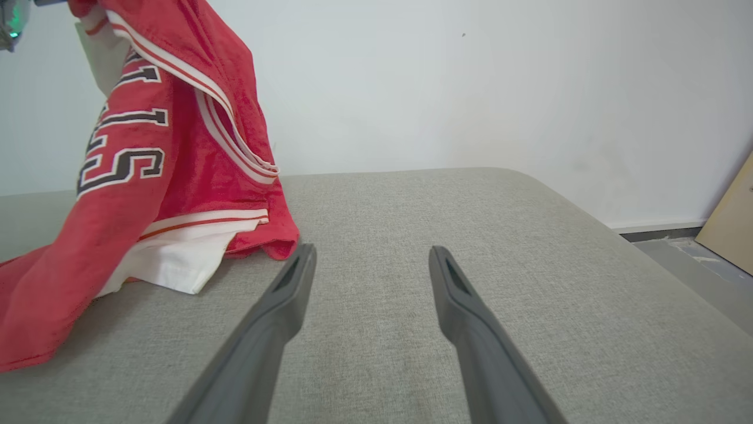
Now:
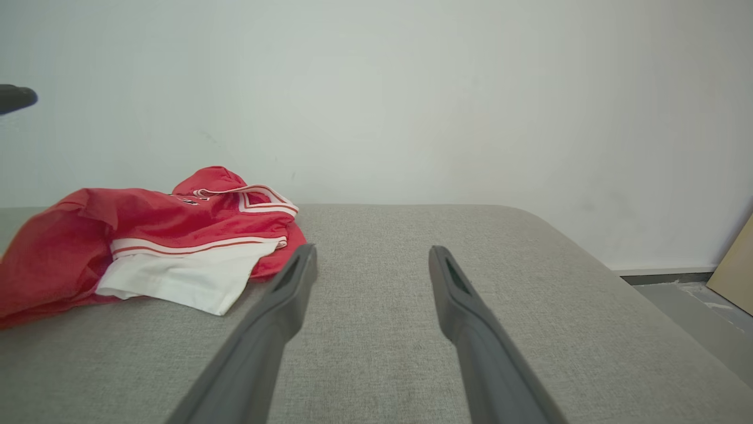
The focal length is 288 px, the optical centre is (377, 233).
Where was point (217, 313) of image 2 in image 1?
[191, 292]
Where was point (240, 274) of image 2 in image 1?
[215, 249]
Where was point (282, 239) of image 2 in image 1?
[263, 214]
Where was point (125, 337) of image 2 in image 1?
[94, 324]
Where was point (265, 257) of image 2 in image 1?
[242, 233]
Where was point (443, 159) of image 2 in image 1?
[431, 121]
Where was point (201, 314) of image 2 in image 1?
[176, 295]
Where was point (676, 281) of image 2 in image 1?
[666, 237]
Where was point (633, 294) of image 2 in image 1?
[631, 249]
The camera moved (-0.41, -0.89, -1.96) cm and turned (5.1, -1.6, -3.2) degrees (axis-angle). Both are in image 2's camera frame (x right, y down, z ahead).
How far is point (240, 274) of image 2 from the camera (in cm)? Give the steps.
Same point in image 1: (215, 249)
Lens distortion: small
Corrected for the turn = (215, 249) rotated by (-5.1, 1.6, 3.2) degrees = (223, 266)
Parallax in x = 223 - 240 = -17 px
Pixels from centre = 223 - 377 = -154 px
Depth = (focal length × move right - pixels from centre × move ahead) / parallax = (288 × (-0.41) - (-154) × (-1.96)) / (-17) = (-118.08 - 301.84) / (-17) = -419.92 / (-17) = 24.7 cm
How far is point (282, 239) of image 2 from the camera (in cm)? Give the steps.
Same point in image 1: (263, 214)
Lens distortion: small
Corrected for the turn = (263, 214) rotated by (-5.1, 1.6, 3.2) degrees = (273, 234)
Parallax in x = 273 - 282 = -9 px, too small to triangulate
Estimated depth ≈ 31.7 cm
